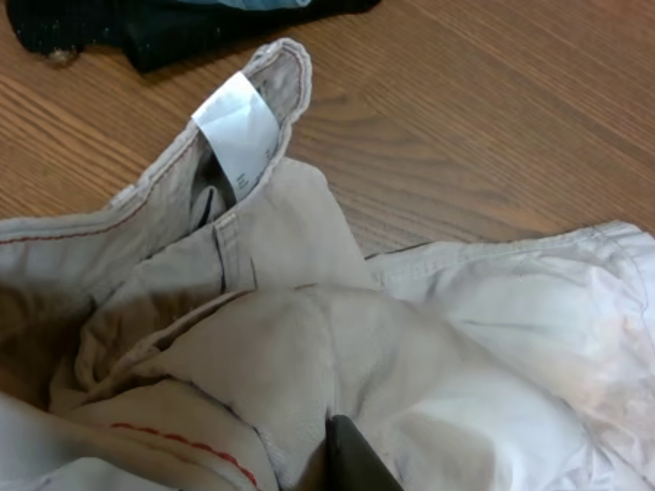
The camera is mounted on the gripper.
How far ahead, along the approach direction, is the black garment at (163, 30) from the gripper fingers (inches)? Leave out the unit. 11
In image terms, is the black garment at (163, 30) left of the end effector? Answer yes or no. yes
